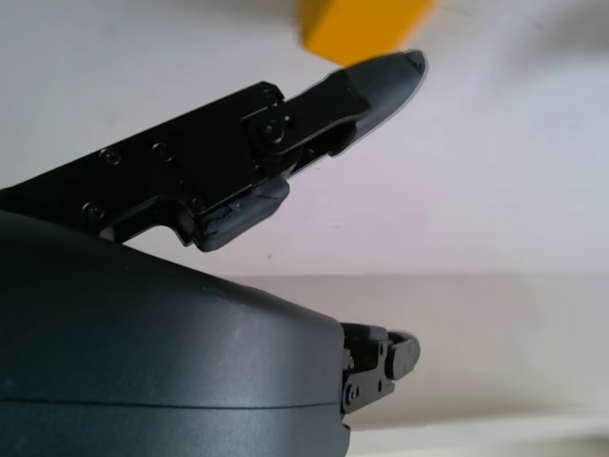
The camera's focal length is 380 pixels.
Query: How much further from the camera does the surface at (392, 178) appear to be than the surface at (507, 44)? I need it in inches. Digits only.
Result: 4.2
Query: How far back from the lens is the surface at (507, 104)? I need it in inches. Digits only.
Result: 10.7
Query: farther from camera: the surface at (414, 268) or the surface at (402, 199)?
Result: surface at (414, 268)
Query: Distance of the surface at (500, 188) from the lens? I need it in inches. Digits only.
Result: 14.3
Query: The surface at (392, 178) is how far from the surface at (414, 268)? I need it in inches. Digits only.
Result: 8.3
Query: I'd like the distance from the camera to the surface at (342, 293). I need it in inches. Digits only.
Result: 26.4
